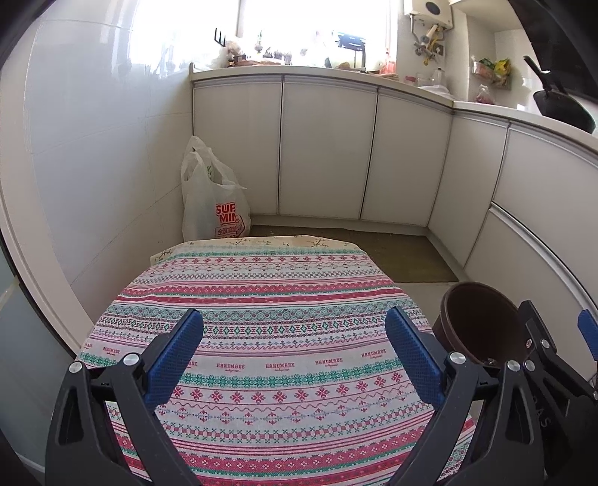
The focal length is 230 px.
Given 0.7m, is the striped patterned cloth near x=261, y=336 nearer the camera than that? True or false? True.
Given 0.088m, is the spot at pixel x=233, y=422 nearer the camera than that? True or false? False.
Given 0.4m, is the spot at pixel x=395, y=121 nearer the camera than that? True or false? False.
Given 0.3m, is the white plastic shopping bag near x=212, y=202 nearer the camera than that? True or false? False.
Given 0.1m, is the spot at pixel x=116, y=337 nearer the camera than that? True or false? False.
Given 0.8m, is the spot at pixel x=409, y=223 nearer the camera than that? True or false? False.
